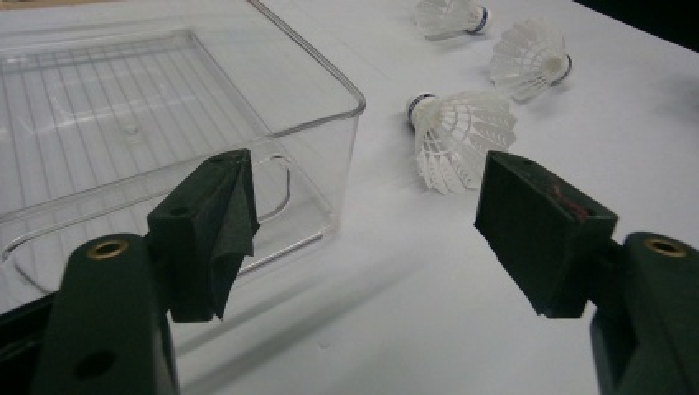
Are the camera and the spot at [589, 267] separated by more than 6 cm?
yes
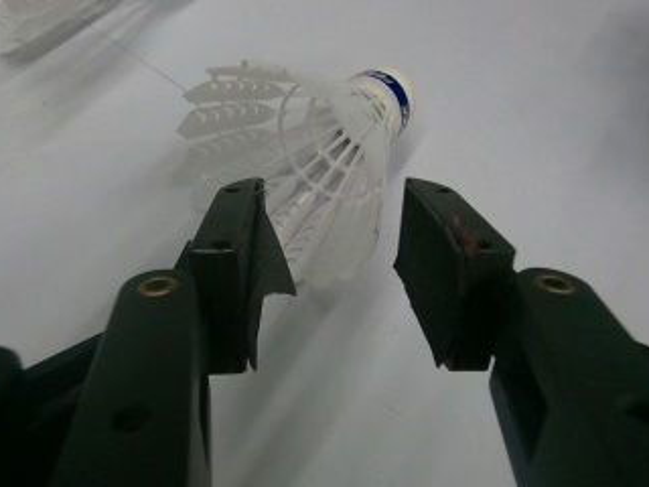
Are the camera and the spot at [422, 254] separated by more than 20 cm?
no
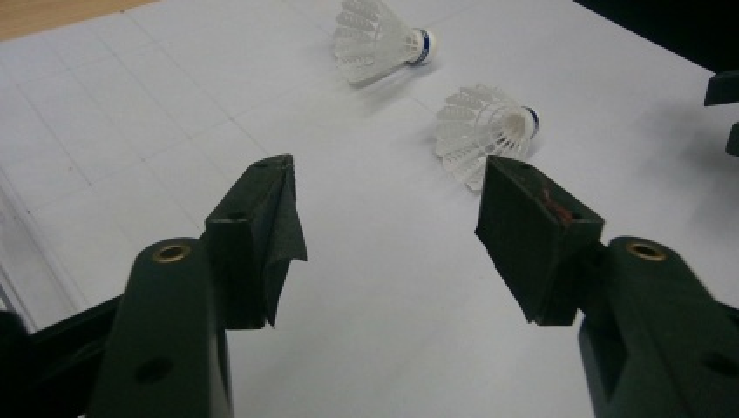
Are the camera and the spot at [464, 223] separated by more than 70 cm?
no
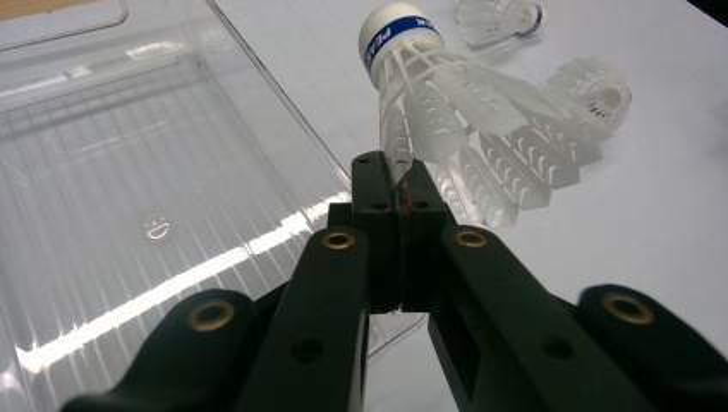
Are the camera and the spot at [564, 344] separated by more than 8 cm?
no
